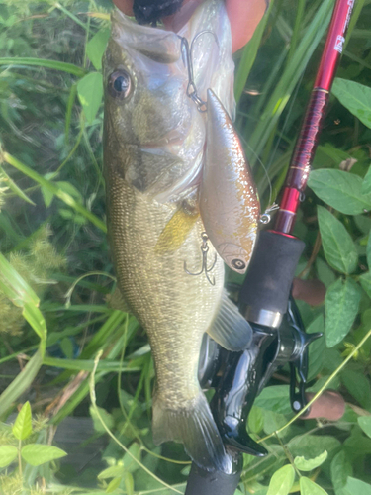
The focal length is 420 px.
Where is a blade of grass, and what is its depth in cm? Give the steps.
Position in the image: (87, 365)
Edge pixels: (43, 361), (140, 369)
Apparent size = √((140 - 43)² + (369 - 361)²) = 97 px
Actual size ≈ 5.5 cm
Depth = focal length × actual size / apparent size = 420 × 5.5 / 97 = 23.8 cm
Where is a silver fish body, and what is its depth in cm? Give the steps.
Position in the image: (163, 230)
Edge pixels: (132, 24), (199, 463)
Apparent size = √((199 - 132)² + (463 - 24)²) = 444 px
Actual size ≈ 17.8 cm
Depth = focal length × actual size / apparent size = 420 × 17.8 / 444 = 16.8 cm
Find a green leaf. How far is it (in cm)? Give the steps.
Position in the image: (54, 191)
Edge pixels: (3, 153), (106, 228)
Apparent size = √((106 - 3)² + (228 - 153)²) = 127 px
Actual size ≈ 6.3 cm
Depth = focal length × actual size / apparent size = 420 × 6.3 / 127 = 20.8 cm
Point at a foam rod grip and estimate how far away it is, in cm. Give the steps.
Position in the image: (271, 272)
Edge pixels: (257, 310), (284, 235)
Apparent size = √((284 - 257)² + (310 - 235)²) = 80 px
Actual size ≈ 3.4 cm
Depth = focal length × actual size / apparent size = 420 × 3.4 / 80 = 17.9 cm
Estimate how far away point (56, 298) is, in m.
0.29
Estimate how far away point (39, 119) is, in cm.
28.7
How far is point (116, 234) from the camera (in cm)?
17.8
